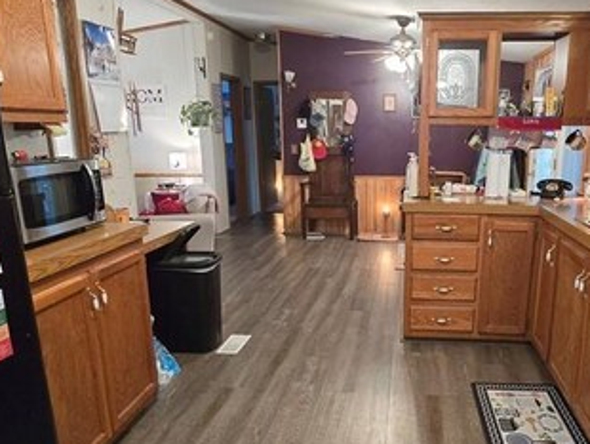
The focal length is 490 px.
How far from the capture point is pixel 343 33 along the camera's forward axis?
6.11m

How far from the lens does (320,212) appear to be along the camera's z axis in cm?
632

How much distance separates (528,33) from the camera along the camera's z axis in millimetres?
2949

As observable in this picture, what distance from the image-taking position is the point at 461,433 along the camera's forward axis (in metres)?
2.09

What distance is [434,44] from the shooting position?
2996 mm

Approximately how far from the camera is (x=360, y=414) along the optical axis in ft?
7.60

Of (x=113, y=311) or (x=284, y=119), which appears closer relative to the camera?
(x=113, y=311)

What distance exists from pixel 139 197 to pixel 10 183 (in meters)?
5.05

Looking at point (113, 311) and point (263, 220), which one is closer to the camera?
point (113, 311)

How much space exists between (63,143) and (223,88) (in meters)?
4.28

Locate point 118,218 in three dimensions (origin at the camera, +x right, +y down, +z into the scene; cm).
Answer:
(-87, 0, 272)

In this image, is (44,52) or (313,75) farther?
(313,75)

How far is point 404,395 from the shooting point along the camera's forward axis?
246 centimetres

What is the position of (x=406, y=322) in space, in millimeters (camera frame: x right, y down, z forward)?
(751, 667, 3073)

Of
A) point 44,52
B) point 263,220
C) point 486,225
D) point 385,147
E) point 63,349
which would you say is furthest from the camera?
point 263,220

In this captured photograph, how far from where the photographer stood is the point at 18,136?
251 cm

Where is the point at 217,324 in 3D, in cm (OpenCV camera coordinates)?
(-45, 67, 319)

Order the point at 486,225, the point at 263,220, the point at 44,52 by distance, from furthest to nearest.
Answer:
the point at 263,220
the point at 486,225
the point at 44,52

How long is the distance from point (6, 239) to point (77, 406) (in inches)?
32.3

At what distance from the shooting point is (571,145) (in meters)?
3.25

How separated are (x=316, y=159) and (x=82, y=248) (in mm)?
4536

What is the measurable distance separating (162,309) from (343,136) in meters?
3.89

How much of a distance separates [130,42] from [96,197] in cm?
259
